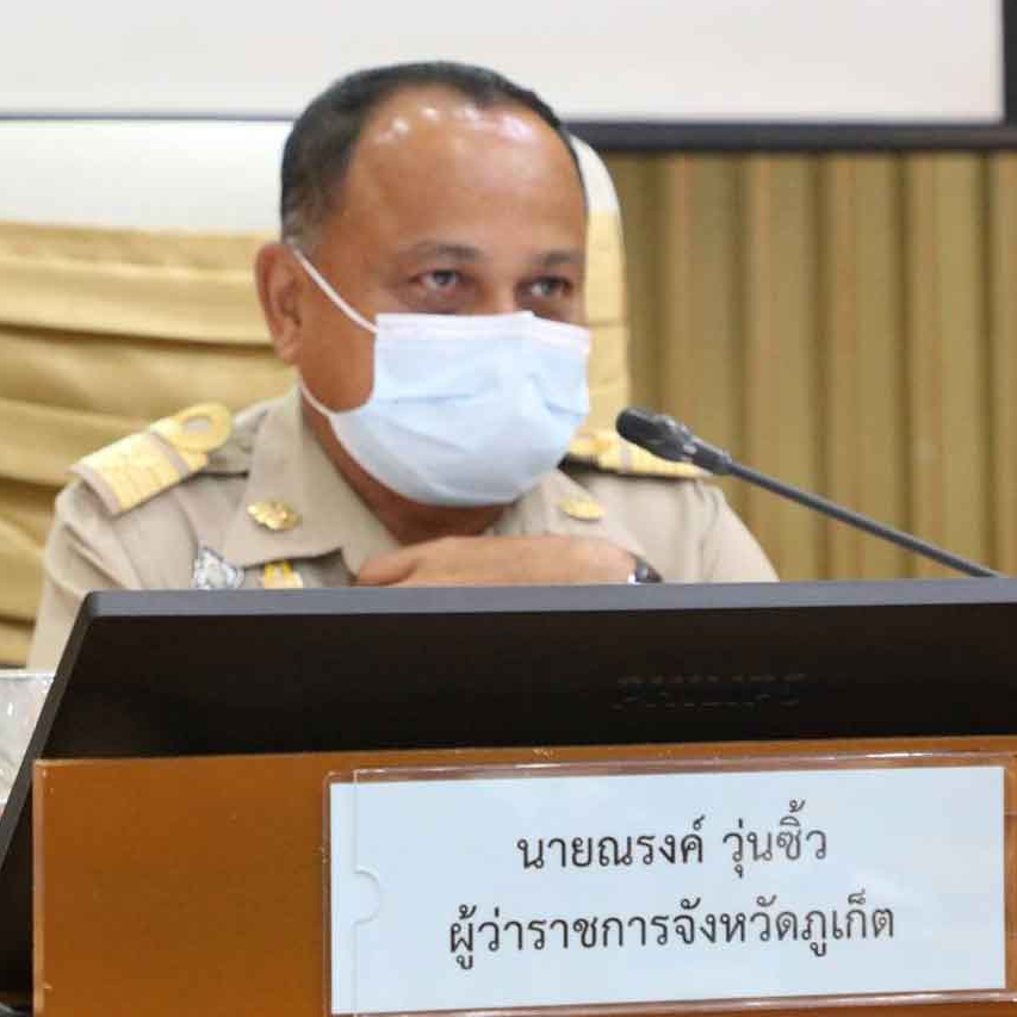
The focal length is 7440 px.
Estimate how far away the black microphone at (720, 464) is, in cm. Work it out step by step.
Edge pixels: (624, 407), (982, 576)
True size across the line of sight ≈ 18.7 cm
Size in the image = sqrt((982 - 624)^2 + (576 - 407)^2) = 396 px
Distance = focal length * true size / size in the image = 7440 * 18.7 / 396 = 351.3 cm
